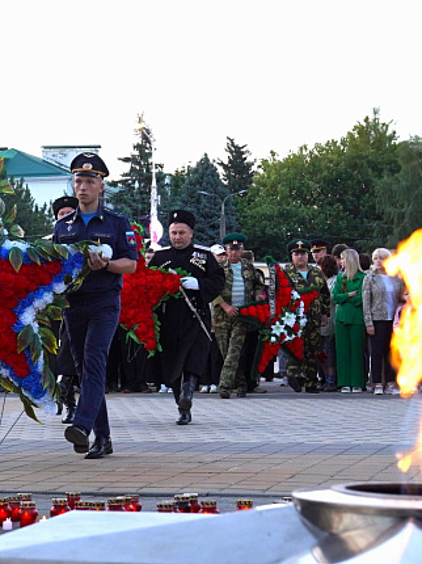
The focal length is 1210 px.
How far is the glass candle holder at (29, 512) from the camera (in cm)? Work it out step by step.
Edges: (26, 500), (26, 526)
Actual span ≈ 12.3 cm
Apparent span = 526 - 500 = 26 px
Depth = focal length · actual span / apparent span = 1210 · 12.3 / 26 = 572.4 cm
